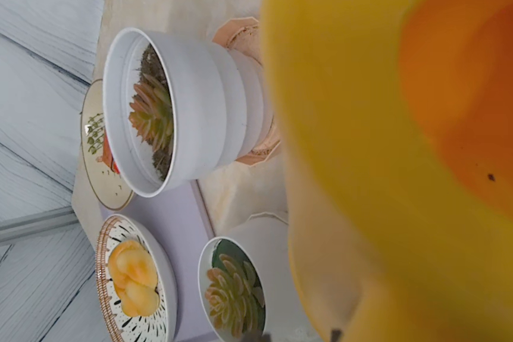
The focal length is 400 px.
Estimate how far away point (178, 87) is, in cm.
29.0
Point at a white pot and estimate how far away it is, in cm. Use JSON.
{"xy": [221, 106], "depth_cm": 31.7}
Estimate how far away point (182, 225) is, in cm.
49.7
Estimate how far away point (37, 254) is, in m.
0.721
